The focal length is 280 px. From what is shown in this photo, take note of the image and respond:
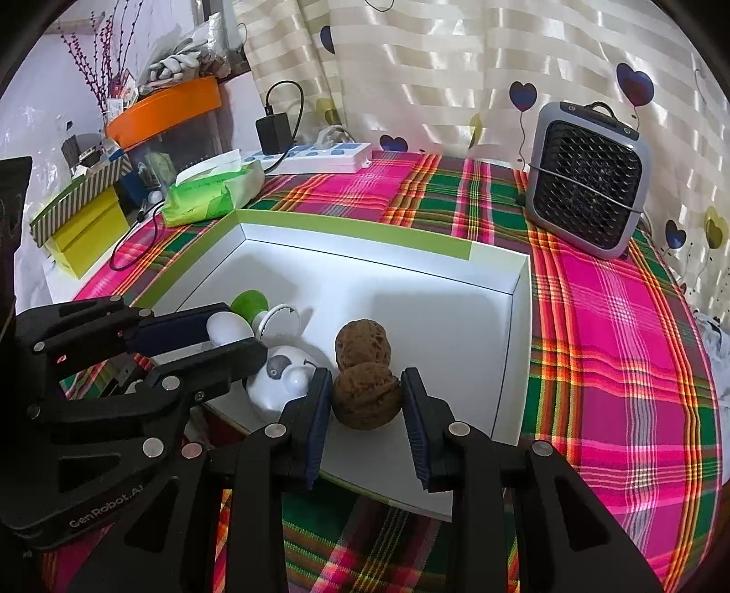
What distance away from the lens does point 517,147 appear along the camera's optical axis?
1.037ft

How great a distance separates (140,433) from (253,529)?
52 mm

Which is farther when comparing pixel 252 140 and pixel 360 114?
pixel 252 140

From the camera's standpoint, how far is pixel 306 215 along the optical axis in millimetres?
199

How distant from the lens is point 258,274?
0.694ft

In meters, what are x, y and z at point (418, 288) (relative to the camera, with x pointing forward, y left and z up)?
(0.184, -0.036, 0.011)

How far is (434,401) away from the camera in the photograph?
0.09 m

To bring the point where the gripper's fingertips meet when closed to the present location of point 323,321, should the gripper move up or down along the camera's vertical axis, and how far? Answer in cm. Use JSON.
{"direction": "up", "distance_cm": 2.7}

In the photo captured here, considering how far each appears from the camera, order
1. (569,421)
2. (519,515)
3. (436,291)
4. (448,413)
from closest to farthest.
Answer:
(519,515) → (448,413) → (569,421) → (436,291)

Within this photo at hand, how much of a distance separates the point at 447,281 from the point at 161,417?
0.18m

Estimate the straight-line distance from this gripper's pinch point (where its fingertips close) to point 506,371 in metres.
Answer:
0.08

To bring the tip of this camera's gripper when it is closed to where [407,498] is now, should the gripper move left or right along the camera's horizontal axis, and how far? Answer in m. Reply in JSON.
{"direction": "right", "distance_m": 0.018}

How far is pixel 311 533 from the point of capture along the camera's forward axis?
9.2 cm

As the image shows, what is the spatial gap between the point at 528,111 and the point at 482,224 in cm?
21.8

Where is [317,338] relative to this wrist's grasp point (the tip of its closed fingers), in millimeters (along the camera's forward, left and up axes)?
(37, 29, 17)

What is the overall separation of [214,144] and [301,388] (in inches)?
23.20

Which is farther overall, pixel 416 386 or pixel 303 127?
pixel 303 127

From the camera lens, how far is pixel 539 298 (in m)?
0.17

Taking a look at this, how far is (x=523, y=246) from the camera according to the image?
0.700ft

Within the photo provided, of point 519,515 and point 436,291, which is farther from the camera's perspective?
point 436,291

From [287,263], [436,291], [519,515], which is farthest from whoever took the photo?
[287,263]

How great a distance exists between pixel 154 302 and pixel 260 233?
111 millimetres

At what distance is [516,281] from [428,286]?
6.0cm

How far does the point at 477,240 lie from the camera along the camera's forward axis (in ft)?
0.73

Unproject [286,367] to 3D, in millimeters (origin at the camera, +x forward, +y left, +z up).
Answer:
(127, 36, -29)

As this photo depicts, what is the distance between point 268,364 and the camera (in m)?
0.13

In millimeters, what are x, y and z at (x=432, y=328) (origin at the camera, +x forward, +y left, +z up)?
(162, -41, -13)
